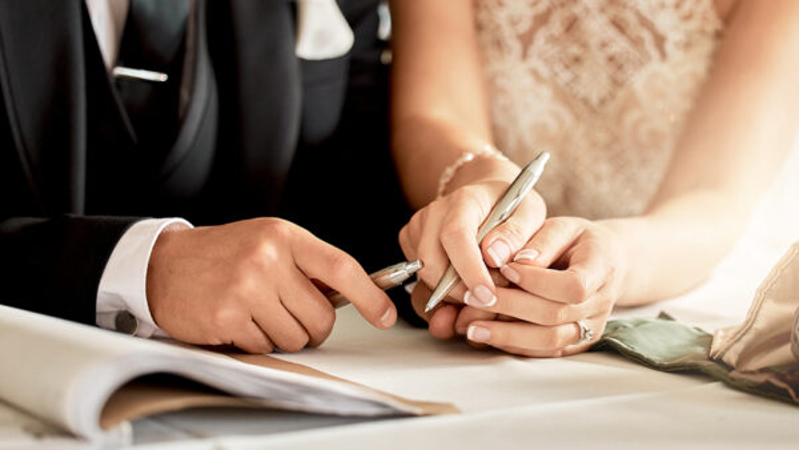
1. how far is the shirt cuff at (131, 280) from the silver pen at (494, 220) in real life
About 236 mm
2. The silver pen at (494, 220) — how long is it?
About 130 mm
